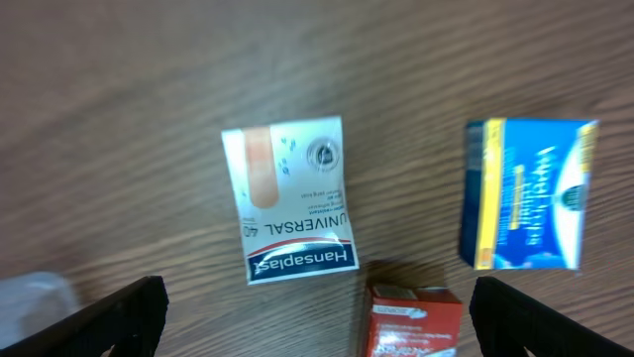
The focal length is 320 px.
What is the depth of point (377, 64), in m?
0.24
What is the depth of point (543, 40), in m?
0.25
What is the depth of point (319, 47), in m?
0.24
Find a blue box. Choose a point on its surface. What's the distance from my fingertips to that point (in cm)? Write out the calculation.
Where the fingertips would meet: at (313, 295), depth ~ 9.5 cm
Blue box: at (529, 154), depth ~ 22.8 cm
Ahead = object depth - fingertip depth = 22.8 - 9.5 = 13.3 cm
Right of the fingertips ~ 15.4 cm
Down from the fingertips ~ -5.1 cm
Straight-line distance = sqrt(ahead**2 + right**2 + down**2) = sqrt(13.3**2 + 15.4**2 + (-5.1)**2) = 21.0 cm
